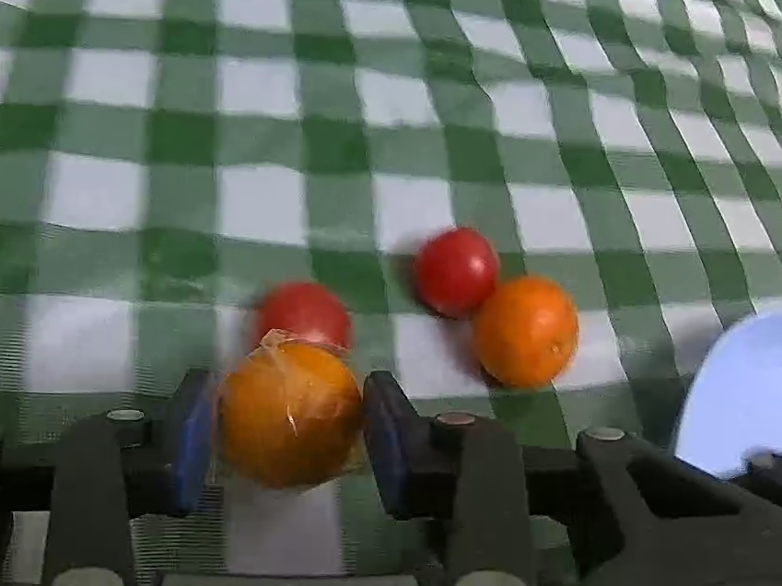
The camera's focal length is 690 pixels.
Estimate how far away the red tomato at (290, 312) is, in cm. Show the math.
True span ≈ 3.0 cm
Edges: (255, 309), (350, 319)
Apparent span = √((350 − 255)² + (319 − 309)²) = 96 px
Depth = focal length × true span ÷ apparent span = 690 × 3.0 ÷ 96 = 21.6 cm
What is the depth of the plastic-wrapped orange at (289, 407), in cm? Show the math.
True span ≈ 3.4 cm
Edges: (287, 489), (292, 337)
Apparent span = √((292 − 287)² + (489 − 337)²) = 152 px
Depth = focal length × true span ÷ apparent span = 690 × 3.4 ÷ 152 = 15.4 cm
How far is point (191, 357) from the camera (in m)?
0.21
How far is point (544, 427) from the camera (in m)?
0.22
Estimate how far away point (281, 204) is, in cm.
25.3
